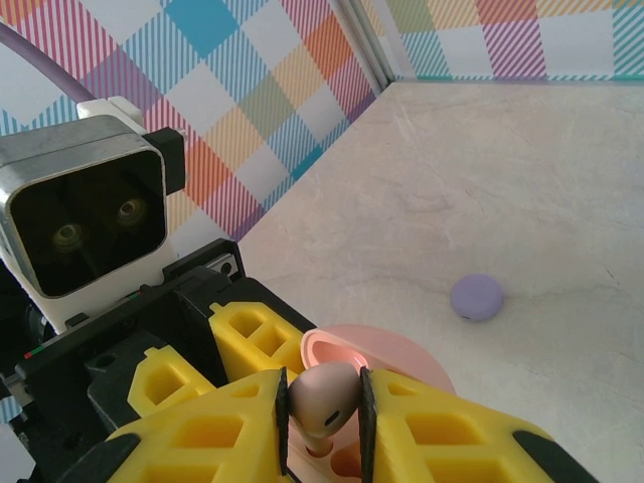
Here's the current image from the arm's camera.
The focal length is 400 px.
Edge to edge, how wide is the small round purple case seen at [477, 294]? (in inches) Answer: 1.9 inches
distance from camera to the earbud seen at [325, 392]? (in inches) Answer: 3.2 inches
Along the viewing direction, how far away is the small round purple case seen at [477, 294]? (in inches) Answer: 15.2 inches
